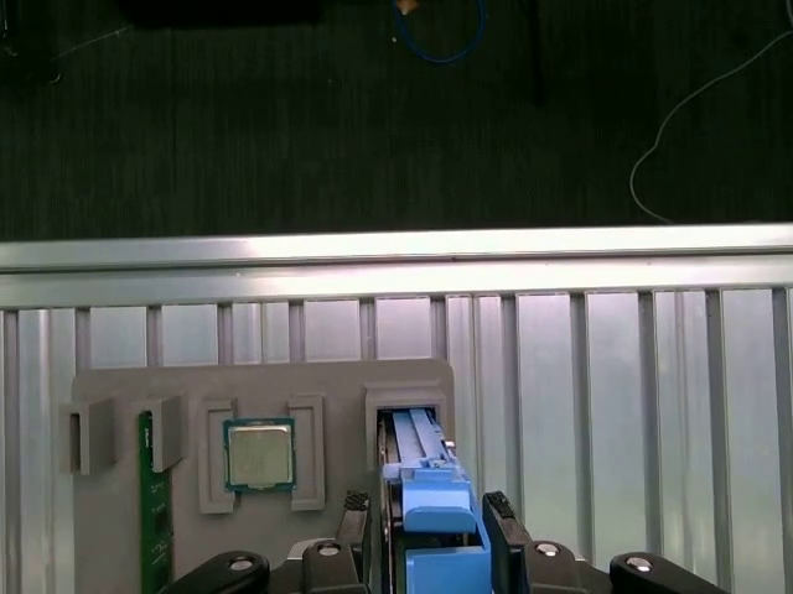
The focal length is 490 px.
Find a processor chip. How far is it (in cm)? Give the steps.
Pixel: (260, 444)
Endpoints: (259, 418), (259, 490)
Size in the image = 490 - 418 = 72 px
Physical size: about 3.7 cm
Depth = focal length * physical size / size in the image = 490 * 3.7 / 72 = 25.2 cm
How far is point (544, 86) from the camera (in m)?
1.109
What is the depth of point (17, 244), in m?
0.268
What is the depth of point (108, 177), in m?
1.074
